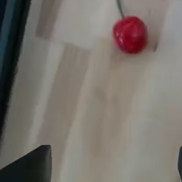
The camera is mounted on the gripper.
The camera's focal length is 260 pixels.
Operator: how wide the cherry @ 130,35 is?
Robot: 21 millimeters.
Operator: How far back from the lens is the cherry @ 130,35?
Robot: 160 millimeters.
